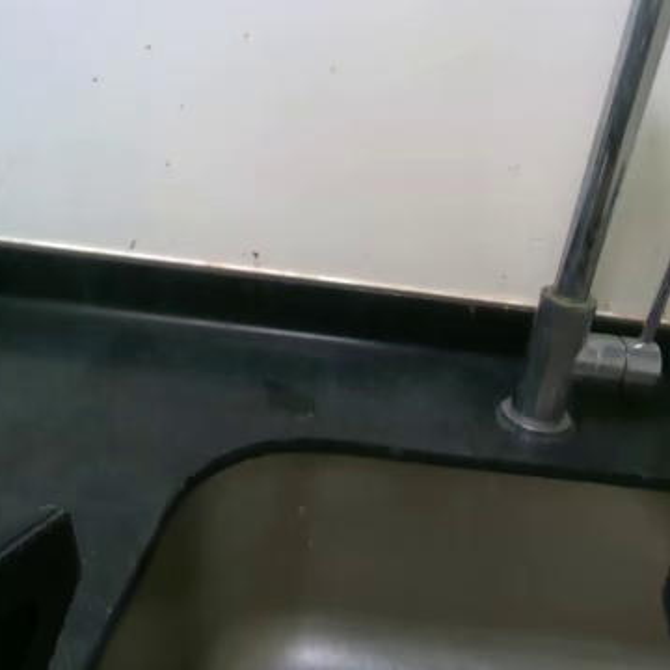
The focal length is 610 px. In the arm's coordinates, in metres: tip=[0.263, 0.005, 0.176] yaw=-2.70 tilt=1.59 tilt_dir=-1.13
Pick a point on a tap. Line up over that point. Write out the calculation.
Tap: pixel (598, 224)
Going straight down, the gripper lands: below the image
Offset right in the image ~ 0.136 m
Offset up in the image ~ 0.292 m
Image right, in the arm's axes = (cos(yaw), sin(yaw)) = (cos(-2.70), sin(-2.70)) = (-0.904, -0.427)
Image up, in the arm's axes = (-sin(yaw), cos(yaw)) = (0.427, -0.904)
Move = offset right * image right + offset up * image up = 0.136 * (-0.904, -0.427) + 0.292 * (0.427, -0.904) = (0.002, -0.322) m
New position = tip + move = (0.263, 0.005) + (0.002, -0.322) = (0.265, -0.317) m
Distance to move = sqrt(0.002**2 + (-0.322)**2) = 0.322 m
Lined up before moving (within 0.02 m)? 0.322 >= 0.02, so no
